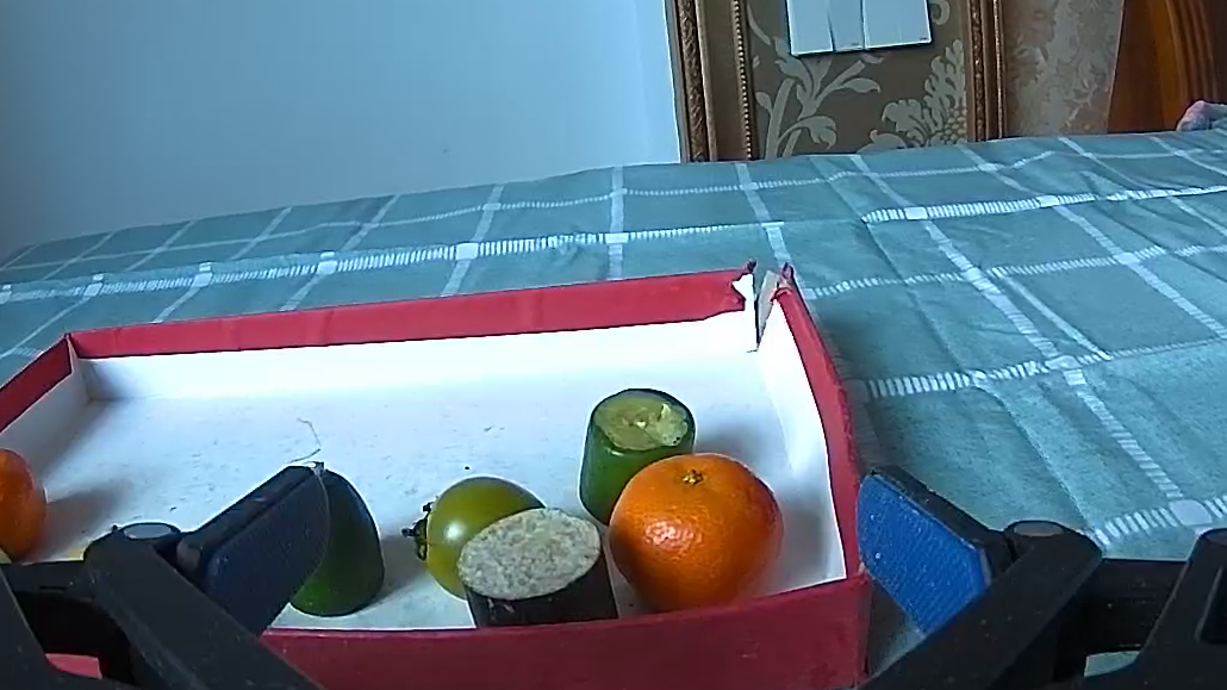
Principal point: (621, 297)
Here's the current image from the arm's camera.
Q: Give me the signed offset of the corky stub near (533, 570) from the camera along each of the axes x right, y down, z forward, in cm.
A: -1.4, 6.8, 19.1
